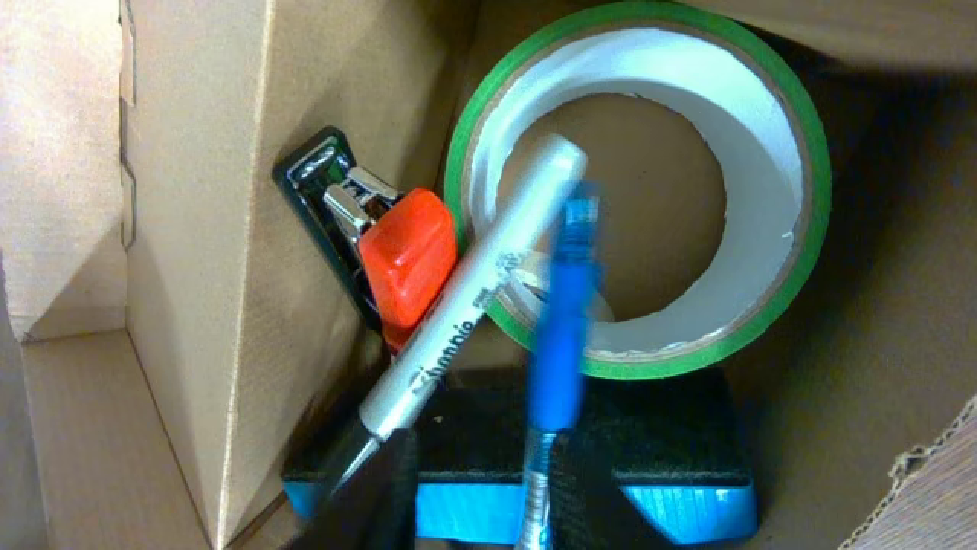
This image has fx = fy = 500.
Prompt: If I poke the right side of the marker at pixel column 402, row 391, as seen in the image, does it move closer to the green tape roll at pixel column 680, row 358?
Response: no

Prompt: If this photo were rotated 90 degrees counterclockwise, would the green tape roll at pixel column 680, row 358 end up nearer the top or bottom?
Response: top

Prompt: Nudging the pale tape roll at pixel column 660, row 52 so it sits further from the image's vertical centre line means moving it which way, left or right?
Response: right

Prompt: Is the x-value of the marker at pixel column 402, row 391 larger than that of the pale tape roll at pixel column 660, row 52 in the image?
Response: no

